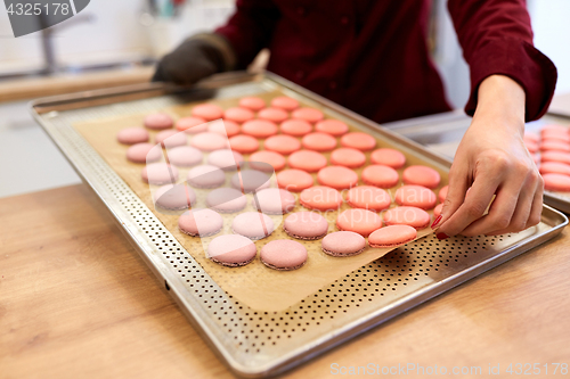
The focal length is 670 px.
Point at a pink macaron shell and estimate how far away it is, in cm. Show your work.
Location: (392, 236)
Edge pixels: (368, 240), (416, 231)
Apparent size = √((416 − 368)² + (240 − 231)²) = 49 px
Real size ≈ 4.7 cm
Depth = focal length × real size / apparent size = 670 × 4.7 / 49 = 64.3 cm
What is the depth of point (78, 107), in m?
0.924
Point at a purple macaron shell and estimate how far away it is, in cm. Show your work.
Location: (231, 249)
Edge pixels: (208, 249), (257, 250)
Apparent size = √((257 − 208)² + (250 − 249)²) = 49 px
Real size ≈ 4.6 cm
Depth = focal length × real size / apparent size = 670 × 4.6 / 49 = 62.9 cm
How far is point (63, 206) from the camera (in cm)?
75.5
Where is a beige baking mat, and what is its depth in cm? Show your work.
Location: (249, 275)
Edge pixels: (74, 125), (341, 275)
Apparent size = √((341 − 74)² + (275 − 125)²) = 306 px
Real size ≈ 27.8 cm
Depth = focal length × real size / apparent size = 670 × 27.8 / 306 = 60.9 cm
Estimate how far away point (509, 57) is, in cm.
70.7
